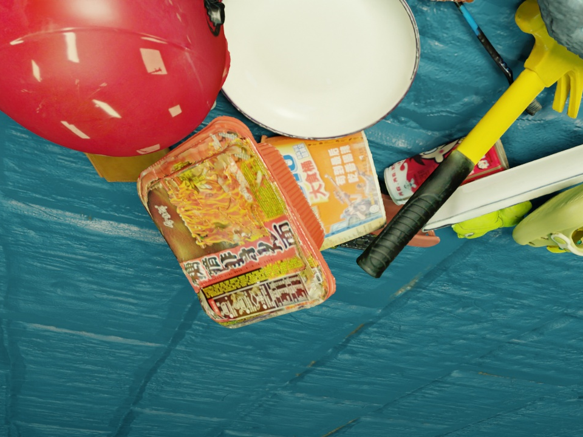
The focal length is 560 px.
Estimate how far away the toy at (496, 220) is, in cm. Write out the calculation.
Opposite edges: (454, 231), (531, 207)
Actual size ≈ 11.0 cm
Size in the image = √((531 - 454)² + (231 - 207)²) = 81 px
Depth = focal length · actual size / size in the image = 560 · 11.0 / 81 = 76.0 cm
